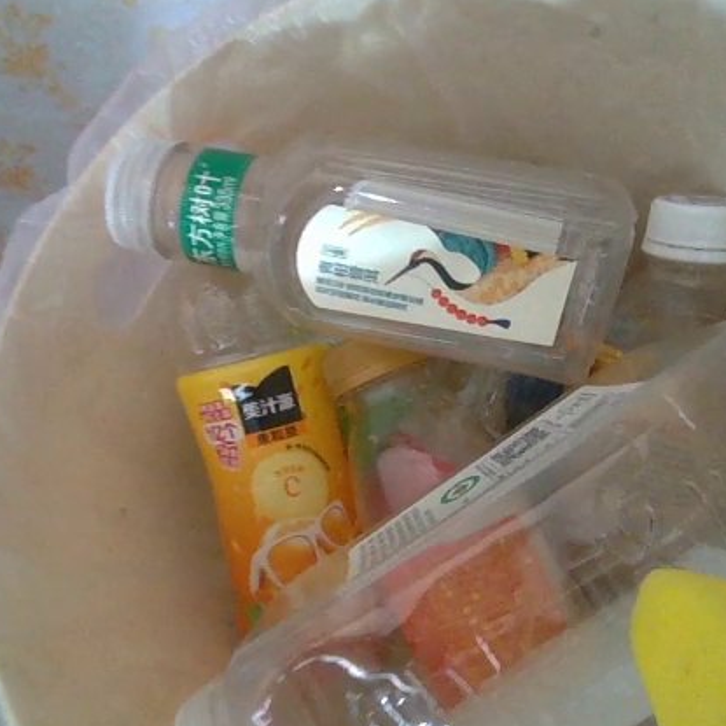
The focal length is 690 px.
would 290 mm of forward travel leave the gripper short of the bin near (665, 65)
Nope

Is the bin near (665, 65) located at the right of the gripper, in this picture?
Yep

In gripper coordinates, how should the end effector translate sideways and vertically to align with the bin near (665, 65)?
108 mm to the right and 59 mm up

